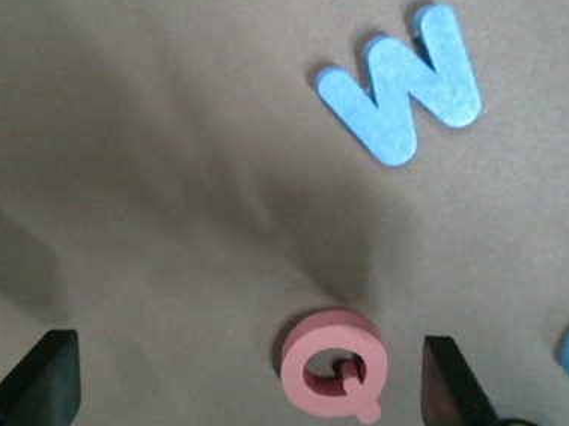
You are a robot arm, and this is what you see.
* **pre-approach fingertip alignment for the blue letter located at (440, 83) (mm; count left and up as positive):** -49, +79
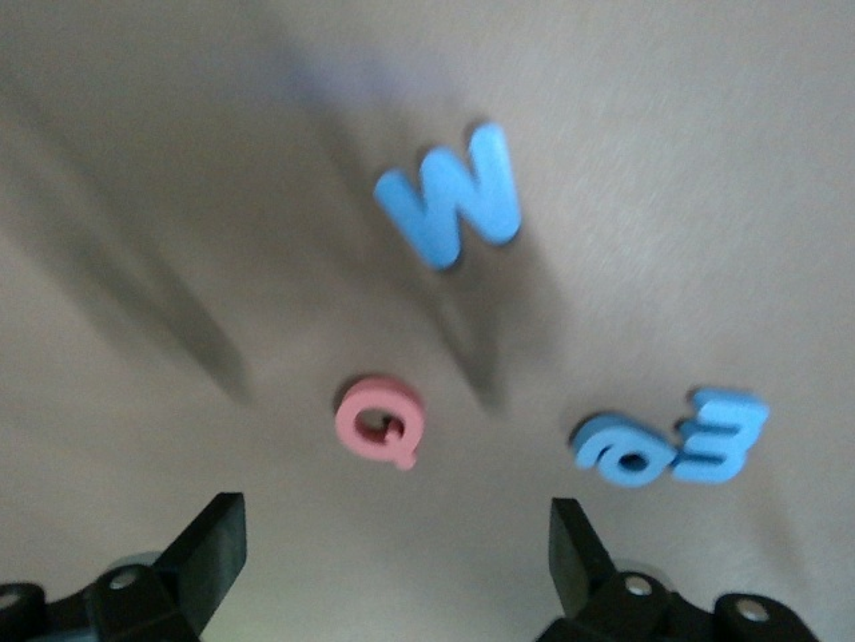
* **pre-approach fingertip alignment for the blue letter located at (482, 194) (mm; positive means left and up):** -25, +101
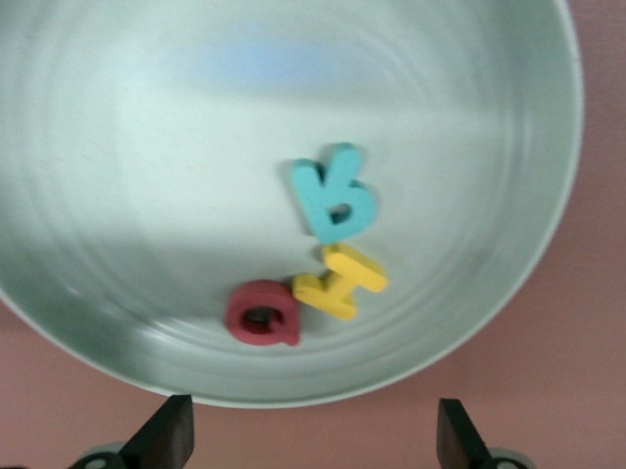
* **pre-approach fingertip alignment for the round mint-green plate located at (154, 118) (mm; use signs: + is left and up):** +51, +111
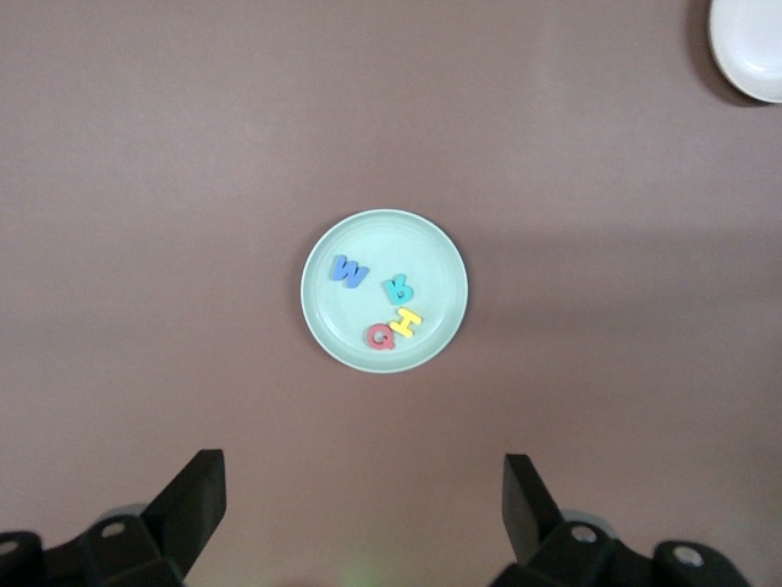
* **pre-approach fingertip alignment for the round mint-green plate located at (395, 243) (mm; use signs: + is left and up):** -10, +92
